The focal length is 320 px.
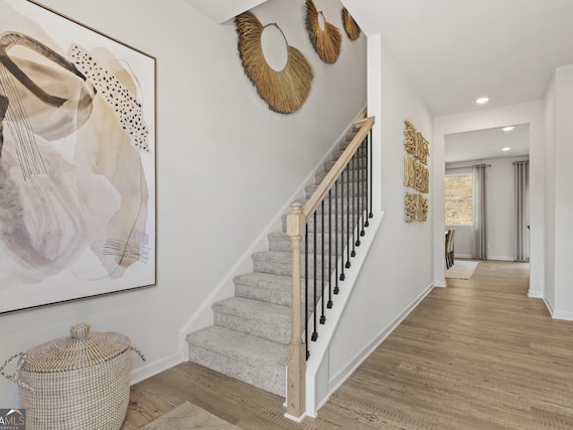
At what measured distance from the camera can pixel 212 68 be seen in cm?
274

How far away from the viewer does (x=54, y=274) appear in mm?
1773

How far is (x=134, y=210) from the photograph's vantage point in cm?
214

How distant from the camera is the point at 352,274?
237cm

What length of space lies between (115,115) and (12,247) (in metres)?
0.95

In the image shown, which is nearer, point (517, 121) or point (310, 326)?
point (310, 326)

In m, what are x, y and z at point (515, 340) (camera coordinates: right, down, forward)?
(2.07, 1.14, 2.95)

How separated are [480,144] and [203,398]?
7.41m

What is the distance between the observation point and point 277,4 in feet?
11.5

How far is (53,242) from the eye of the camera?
1.76 m

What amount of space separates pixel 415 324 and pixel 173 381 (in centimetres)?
241

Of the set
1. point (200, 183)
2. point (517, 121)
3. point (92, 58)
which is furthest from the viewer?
point (517, 121)

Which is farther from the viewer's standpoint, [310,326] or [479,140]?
[479,140]

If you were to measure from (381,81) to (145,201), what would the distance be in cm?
224

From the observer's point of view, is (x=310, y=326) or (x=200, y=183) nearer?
(x=310, y=326)

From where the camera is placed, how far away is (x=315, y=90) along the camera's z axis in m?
4.14

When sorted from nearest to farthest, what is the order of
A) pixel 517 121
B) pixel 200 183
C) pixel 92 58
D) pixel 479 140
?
pixel 92 58 < pixel 200 183 < pixel 517 121 < pixel 479 140

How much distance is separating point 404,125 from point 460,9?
3.85 ft

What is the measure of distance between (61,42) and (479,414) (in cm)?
317

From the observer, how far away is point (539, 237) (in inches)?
176

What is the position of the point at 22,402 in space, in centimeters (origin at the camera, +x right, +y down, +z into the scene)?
(-123, 88, 150)

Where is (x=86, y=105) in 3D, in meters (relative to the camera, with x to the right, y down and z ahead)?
(-1.19, -0.65, 1.91)

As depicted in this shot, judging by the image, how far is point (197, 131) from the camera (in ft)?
8.51
